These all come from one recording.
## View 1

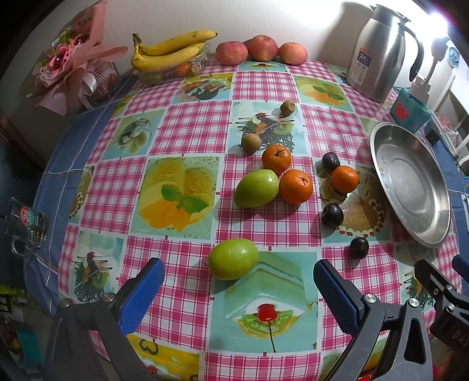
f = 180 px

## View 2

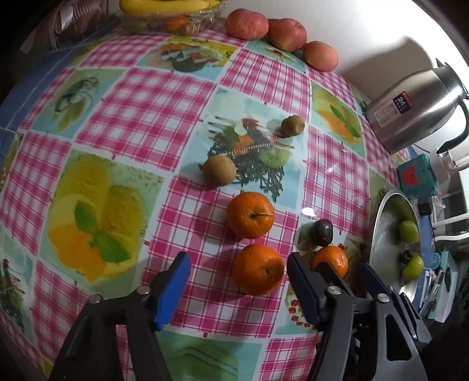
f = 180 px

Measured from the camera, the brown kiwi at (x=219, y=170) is fourteen centimetres away.
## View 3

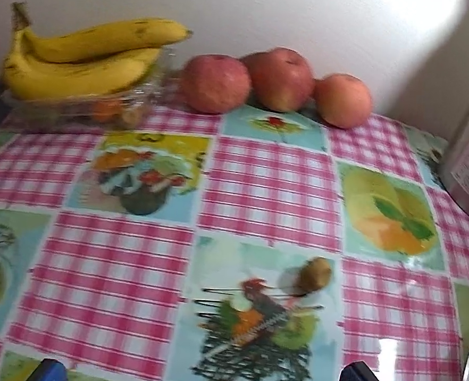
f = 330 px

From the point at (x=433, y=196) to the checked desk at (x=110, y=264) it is thirty-six centimetres.
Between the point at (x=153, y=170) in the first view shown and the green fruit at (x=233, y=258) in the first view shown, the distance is eighteen centimetres.
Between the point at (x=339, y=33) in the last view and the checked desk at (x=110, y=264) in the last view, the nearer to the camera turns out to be the checked desk at (x=110, y=264) in the last view.
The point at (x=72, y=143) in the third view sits thirty-four centimetres from the camera.
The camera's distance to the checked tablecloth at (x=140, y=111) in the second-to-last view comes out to fifteen centimetres.
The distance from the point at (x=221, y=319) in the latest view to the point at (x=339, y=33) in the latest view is thirty-seven centimetres.
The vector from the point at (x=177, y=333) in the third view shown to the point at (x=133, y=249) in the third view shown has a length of eight centimetres.
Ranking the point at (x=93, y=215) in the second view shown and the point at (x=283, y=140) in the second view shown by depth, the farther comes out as the point at (x=283, y=140) in the second view shown.
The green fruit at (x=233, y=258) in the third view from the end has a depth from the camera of sixteen centimetres.
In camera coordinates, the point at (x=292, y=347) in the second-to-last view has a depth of fourteen centimetres.
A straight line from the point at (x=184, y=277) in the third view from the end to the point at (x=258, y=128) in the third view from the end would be twenty-three centimetres long.
